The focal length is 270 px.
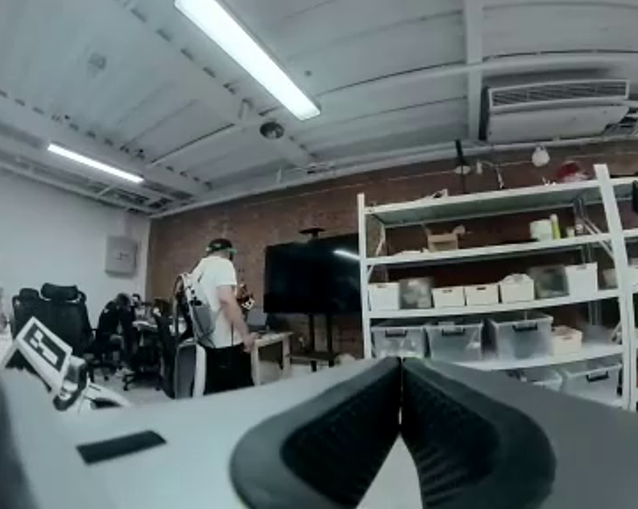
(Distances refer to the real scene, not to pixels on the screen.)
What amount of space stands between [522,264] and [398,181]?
1.520 metres

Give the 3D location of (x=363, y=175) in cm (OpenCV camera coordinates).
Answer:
(46.8, -88.1, 289.9)

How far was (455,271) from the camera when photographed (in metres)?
2.212

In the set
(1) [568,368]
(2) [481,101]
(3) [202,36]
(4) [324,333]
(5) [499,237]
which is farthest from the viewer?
(4) [324,333]

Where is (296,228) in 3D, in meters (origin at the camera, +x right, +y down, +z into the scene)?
(-0.277, -0.302, 3.277)

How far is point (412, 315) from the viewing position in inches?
73.68

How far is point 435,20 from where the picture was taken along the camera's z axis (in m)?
1.231

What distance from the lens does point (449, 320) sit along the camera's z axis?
81.09 inches

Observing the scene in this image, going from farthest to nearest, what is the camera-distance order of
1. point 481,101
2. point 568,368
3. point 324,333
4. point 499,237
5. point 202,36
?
point 324,333, point 499,237, point 481,101, point 202,36, point 568,368

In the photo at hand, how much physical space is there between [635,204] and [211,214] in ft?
16.278

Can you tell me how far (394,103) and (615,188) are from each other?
2.070 meters

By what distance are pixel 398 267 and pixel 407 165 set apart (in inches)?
43.92

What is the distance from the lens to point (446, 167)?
2.422 meters

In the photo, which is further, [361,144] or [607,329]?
[361,144]

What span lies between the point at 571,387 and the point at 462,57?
8.485ft

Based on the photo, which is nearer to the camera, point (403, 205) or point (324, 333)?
point (403, 205)

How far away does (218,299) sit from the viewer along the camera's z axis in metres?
1.880

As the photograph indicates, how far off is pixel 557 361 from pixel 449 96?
2.349m

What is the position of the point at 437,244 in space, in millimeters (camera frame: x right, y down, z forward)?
(881, -65, 1874)

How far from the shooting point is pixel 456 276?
2.200 m

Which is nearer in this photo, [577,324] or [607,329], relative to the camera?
[607,329]

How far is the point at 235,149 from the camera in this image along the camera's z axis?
316.0cm

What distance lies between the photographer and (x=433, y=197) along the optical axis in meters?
1.968
